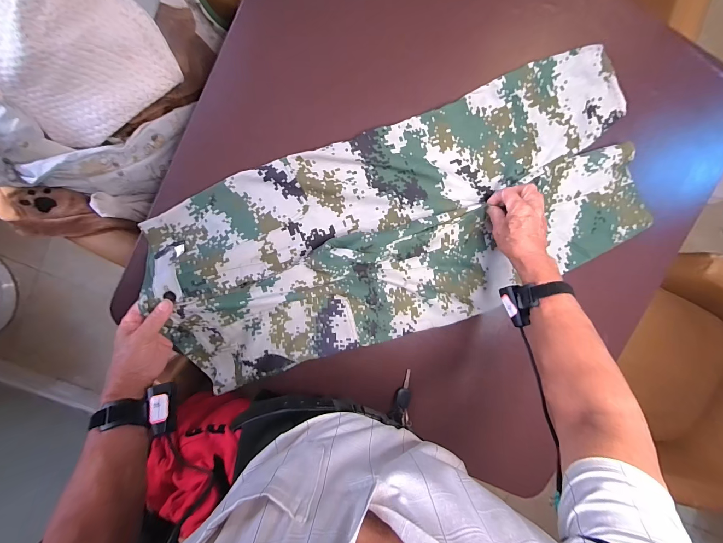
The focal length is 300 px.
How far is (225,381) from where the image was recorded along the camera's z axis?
56.7 centimetres

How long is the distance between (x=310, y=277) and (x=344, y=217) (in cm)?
13.0

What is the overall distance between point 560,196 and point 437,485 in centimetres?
57.2

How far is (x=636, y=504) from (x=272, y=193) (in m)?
0.615

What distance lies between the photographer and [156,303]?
1.635ft

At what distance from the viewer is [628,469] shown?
0.964 ft

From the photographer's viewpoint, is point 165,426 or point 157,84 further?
point 157,84

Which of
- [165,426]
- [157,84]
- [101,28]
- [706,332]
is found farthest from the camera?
[706,332]

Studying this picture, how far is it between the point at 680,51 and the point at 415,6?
0.516 meters

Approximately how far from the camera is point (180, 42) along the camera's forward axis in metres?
0.642

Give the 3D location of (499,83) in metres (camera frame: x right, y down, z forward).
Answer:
(0.257, -0.351, 0.568)

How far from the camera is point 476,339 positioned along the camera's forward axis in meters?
0.633

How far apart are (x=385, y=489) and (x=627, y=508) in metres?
0.211

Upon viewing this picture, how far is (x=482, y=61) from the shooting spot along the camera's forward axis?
595 mm

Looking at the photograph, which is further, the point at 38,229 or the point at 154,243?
the point at 38,229

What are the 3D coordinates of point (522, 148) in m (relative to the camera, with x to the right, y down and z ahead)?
(0.299, -0.229, 0.567)

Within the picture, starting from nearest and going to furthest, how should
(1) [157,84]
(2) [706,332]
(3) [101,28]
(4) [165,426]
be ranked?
(4) [165,426] < (3) [101,28] < (1) [157,84] < (2) [706,332]

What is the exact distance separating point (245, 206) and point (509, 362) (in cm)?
60.9

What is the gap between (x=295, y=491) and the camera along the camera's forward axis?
0.898 feet

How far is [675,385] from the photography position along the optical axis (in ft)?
3.585

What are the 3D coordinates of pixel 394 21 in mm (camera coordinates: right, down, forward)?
(66, -497, 604)

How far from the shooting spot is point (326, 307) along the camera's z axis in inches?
23.15

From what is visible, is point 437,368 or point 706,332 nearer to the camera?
point 437,368
